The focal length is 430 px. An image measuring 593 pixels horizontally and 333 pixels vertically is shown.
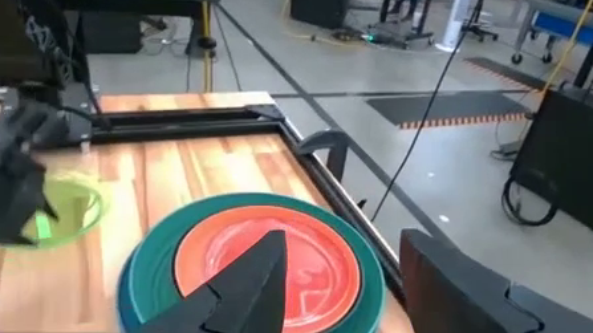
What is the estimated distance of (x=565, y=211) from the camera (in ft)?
7.020

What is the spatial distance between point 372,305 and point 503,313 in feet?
1.218

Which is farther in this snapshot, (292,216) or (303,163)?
(303,163)

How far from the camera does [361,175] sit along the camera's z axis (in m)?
2.261

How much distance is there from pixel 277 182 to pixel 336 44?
12.422 ft

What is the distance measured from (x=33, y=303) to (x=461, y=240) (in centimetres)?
178.6

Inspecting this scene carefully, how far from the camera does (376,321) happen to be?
0.397 metres

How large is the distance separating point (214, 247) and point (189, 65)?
2914 mm

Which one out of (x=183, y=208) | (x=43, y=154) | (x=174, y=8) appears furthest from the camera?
(x=174, y=8)

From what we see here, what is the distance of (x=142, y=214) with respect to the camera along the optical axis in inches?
21.30

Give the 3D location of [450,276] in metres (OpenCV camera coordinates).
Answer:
(0.028, 0.020, 0.078)

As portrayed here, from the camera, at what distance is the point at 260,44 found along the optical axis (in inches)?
152.92

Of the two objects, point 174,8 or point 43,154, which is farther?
point 174,8

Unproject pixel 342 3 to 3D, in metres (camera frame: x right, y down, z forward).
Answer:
(0.488, -1.699, 4.493)

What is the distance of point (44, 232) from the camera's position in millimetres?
487

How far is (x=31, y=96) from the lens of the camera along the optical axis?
0.617m

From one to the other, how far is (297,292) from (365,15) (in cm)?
506.1

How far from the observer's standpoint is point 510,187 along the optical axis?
227.5cm

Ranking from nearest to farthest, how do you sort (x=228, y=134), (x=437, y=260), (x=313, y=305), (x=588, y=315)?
(x=437, y=260), (x=313, y=305), (x=228, y=134), (x=588, y=315)

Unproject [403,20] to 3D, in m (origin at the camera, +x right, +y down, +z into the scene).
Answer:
(1.230, -1.664, 4.897)

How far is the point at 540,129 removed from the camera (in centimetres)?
213.5

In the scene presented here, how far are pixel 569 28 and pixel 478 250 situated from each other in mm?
3260

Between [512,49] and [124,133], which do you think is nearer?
[124,133]
